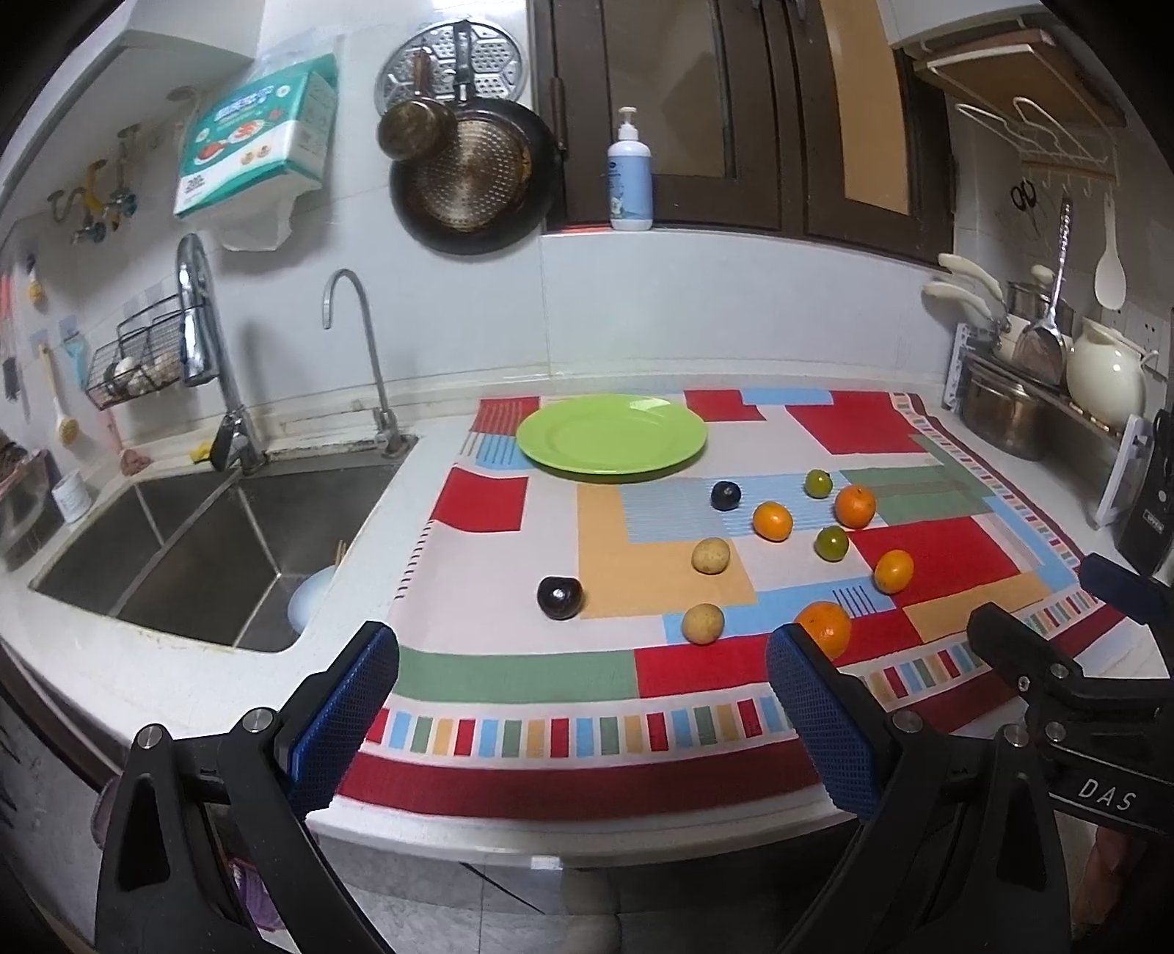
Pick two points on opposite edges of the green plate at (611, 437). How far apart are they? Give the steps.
Real span ≈ 21.8 cm
Edge pixels: (515, 438), (708, 435)
Span in the image = √((708 − 515)² + (438 − 435)²) = 193 px
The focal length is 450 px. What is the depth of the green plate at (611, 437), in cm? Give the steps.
Depth = focal length × real span ÷ span in the image = 450 × 21.8 ÷ 193 = 50.8 cm
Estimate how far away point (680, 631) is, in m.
0.281
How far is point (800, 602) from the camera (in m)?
0.291
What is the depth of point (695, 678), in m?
0.248
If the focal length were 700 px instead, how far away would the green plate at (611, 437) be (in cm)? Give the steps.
Depth = focal length × real span ÷ span in the image = 700 × 21.8 ÷ 193 = 79.1 cm
